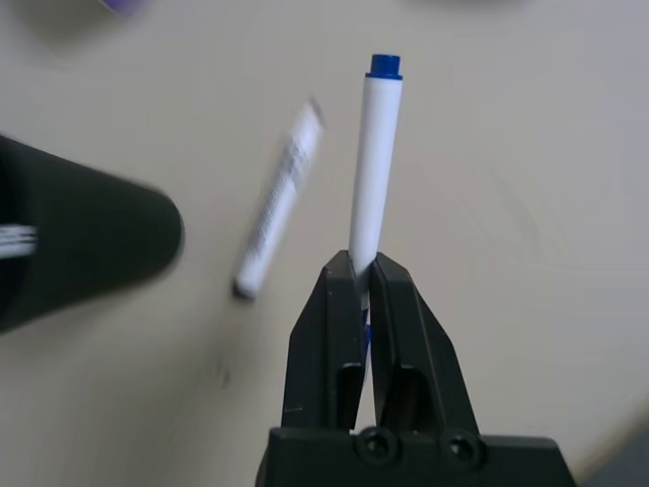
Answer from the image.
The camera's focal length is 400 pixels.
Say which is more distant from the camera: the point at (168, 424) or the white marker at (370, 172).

point at (168, 424)

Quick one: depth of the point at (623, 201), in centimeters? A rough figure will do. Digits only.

21

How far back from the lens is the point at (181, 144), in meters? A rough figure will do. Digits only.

0.24

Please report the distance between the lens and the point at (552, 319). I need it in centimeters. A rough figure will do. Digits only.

22

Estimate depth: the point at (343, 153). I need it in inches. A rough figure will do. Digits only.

9

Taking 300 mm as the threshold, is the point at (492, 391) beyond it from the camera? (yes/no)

No.

